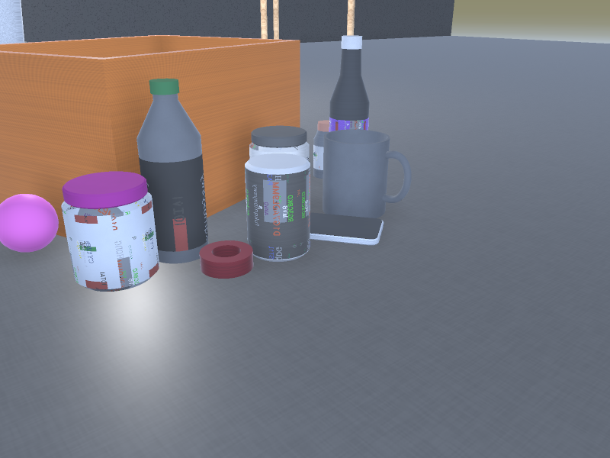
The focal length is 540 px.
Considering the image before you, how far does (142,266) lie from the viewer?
0.552 metres

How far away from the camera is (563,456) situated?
0.350 metres

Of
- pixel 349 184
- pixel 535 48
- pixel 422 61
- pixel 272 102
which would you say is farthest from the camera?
pixel 535 48

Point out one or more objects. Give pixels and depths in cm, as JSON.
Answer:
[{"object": "ball", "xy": [27, 223], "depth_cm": 59.9}, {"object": "can", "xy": [278, 206], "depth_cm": 58.5}]

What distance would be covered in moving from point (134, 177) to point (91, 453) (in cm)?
29.2

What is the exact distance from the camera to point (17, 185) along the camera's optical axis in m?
0.692

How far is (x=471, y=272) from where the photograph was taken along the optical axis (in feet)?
1.941

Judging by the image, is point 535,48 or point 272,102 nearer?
point 272,102

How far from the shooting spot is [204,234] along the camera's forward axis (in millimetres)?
623

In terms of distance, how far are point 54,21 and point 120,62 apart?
3.055 metres

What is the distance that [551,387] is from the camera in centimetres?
41.4

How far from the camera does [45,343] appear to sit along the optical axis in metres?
0.465

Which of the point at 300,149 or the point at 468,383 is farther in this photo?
the point at 300,149

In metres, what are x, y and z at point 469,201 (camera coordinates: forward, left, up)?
(0.807, -0.247, 0.041)

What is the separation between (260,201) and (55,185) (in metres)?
0.264

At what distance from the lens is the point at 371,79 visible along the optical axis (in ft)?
7.059

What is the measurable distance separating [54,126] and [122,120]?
0.317 feet

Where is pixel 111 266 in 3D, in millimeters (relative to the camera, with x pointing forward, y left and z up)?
(533, 192, -37)
